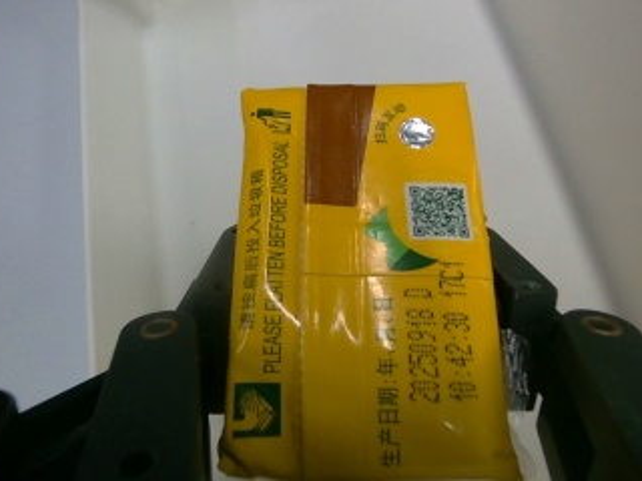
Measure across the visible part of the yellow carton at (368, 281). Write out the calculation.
True size ≈ 4.3 cm
Opposite edges: (235, 281), (490, 281)
Size in the image = 490 - 235 = 255 px
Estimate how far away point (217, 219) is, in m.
0.189
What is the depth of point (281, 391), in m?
0.068
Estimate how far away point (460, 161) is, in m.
0.079
